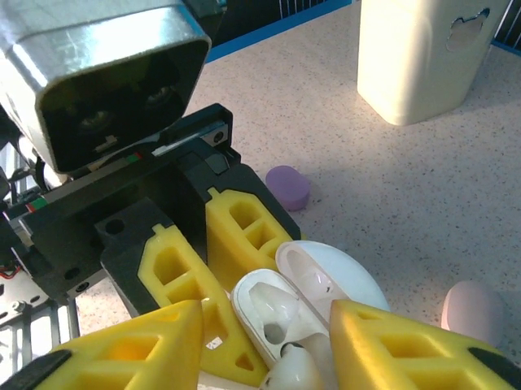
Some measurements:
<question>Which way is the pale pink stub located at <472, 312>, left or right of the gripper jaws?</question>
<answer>right</answer>
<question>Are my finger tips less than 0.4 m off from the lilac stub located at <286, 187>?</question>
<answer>yes</answer>
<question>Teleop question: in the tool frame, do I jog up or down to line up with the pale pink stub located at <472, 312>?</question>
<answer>down</answer>
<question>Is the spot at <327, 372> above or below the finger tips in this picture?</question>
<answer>below</answer>
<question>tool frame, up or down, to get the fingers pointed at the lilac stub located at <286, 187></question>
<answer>down</answer>
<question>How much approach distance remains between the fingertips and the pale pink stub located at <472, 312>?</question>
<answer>approximately 0.124 m</answer>
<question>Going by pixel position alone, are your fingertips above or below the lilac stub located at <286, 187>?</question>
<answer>below</answer>
